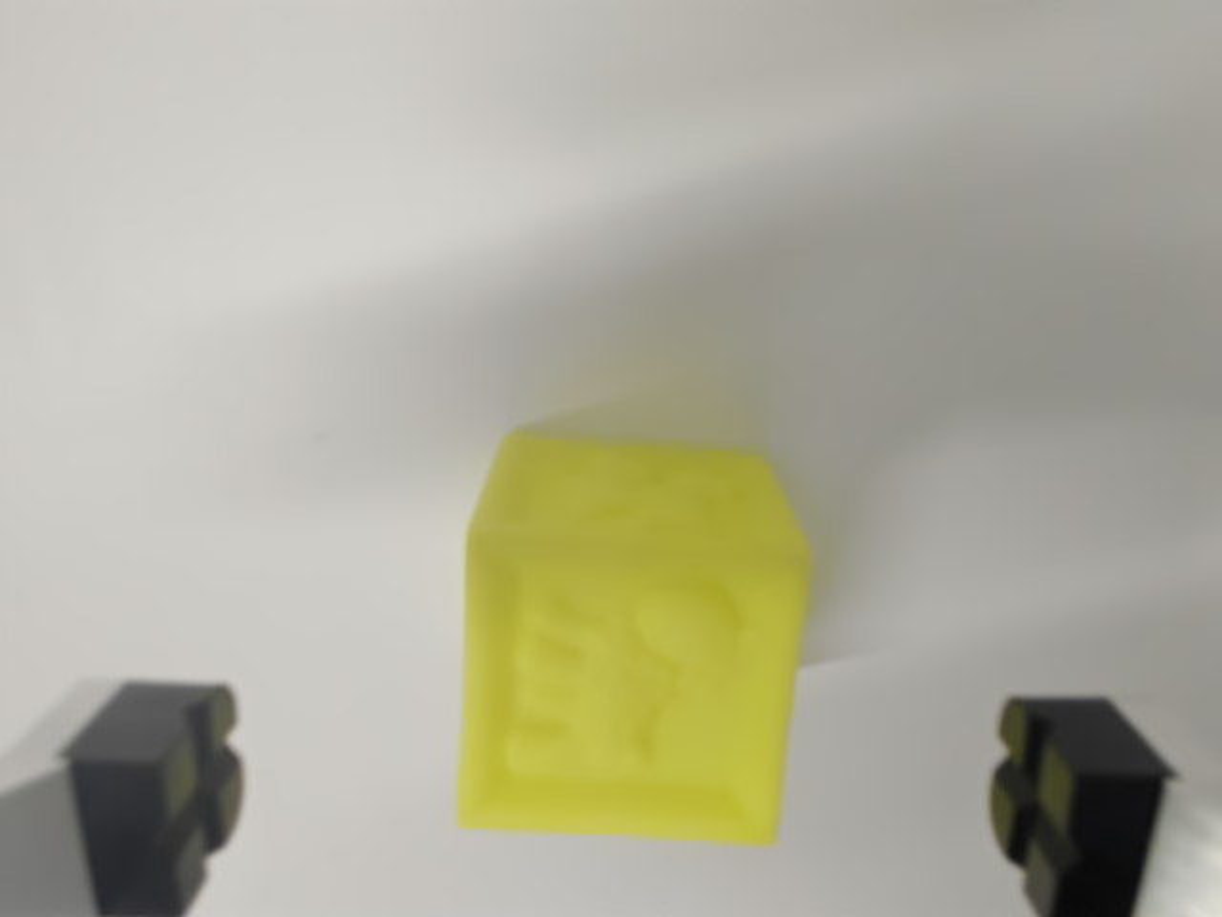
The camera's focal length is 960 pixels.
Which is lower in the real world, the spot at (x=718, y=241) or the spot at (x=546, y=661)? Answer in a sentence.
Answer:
It's the spot at (x=718, y=241).
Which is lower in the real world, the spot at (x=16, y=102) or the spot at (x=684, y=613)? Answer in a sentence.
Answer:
It's the spot at (x=16, y=102).
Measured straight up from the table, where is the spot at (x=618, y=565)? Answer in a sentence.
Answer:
Its height is 2.1 inches.
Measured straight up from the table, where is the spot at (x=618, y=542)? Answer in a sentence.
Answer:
Its height is 2.0 inches.
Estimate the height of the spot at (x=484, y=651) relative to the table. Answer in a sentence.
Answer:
It's 2.2 inches up.
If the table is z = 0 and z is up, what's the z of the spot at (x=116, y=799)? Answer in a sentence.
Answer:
It's 4.6 inches up.
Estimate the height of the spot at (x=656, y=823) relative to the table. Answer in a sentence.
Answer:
Its height is 2.0 inches.
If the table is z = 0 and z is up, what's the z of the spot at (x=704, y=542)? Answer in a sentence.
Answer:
It's 1.9 inches up.
